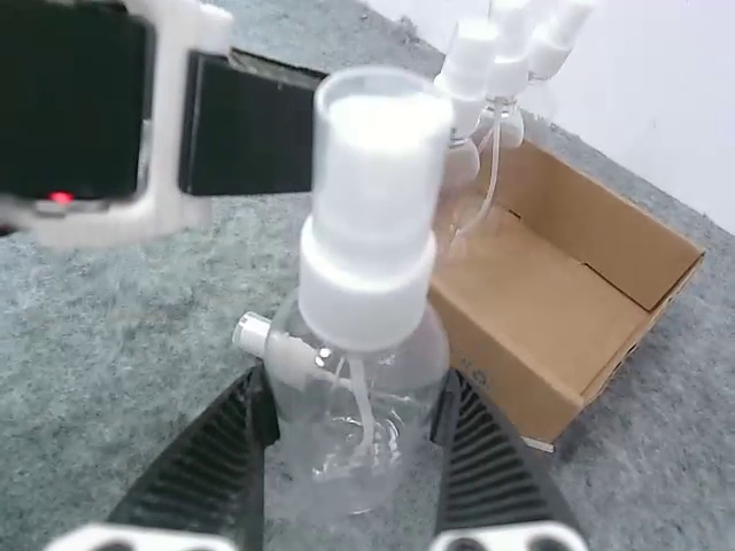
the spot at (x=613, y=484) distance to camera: 24.6 cm
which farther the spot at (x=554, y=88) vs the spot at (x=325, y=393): The spot at (x=554, y=88)
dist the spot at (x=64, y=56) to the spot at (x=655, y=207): 43.6 cm
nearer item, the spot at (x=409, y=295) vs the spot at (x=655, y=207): The spot at (x=409, y=295)
